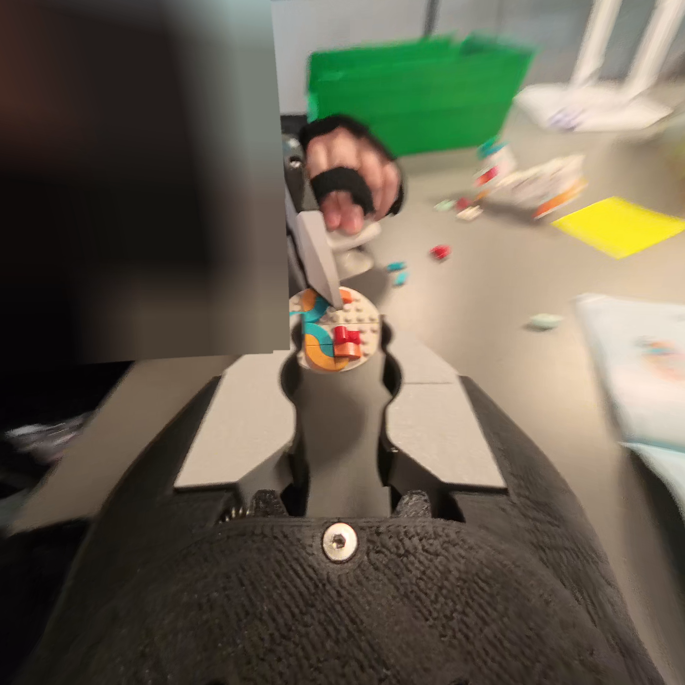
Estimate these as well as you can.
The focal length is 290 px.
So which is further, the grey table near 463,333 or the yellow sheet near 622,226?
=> yellow sheet
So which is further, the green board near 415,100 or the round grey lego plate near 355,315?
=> green board
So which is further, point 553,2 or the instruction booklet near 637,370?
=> point 553,2
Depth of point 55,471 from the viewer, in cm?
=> 17.7
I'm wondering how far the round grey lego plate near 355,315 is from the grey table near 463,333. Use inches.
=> 3.8
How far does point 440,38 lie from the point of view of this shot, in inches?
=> 18.9
